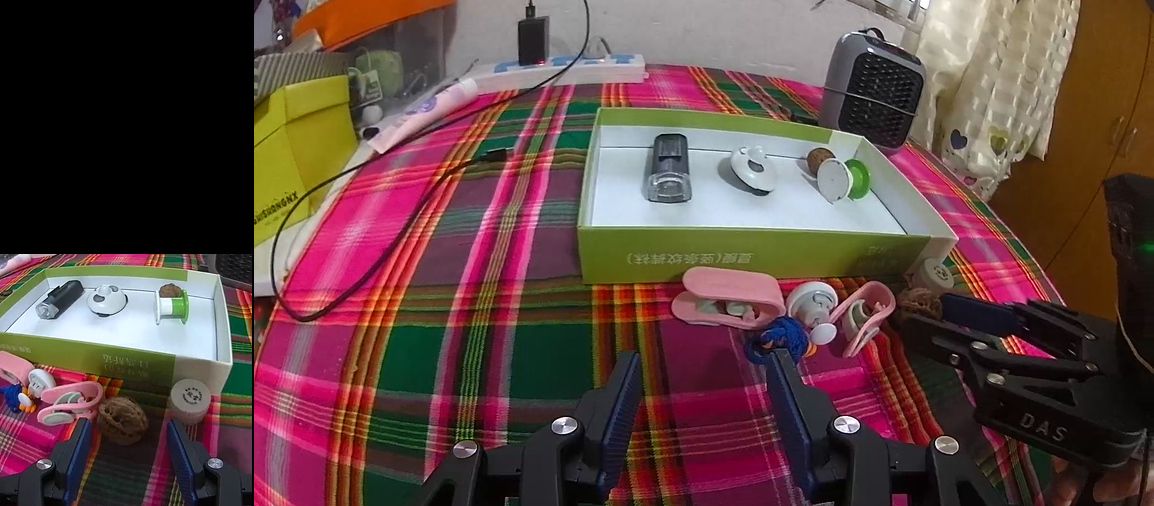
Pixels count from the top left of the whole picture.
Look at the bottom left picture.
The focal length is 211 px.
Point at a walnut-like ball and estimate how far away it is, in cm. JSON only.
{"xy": [124, 420], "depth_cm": 11.5}
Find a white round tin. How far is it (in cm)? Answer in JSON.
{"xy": [190, 398], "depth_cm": 12.7}
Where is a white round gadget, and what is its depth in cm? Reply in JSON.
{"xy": [107, 300], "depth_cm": 21.4}
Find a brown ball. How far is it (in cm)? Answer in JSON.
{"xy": [168, 290], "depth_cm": 20.8}
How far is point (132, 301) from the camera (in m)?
0.236
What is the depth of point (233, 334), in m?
0.190
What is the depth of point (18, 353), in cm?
17.9
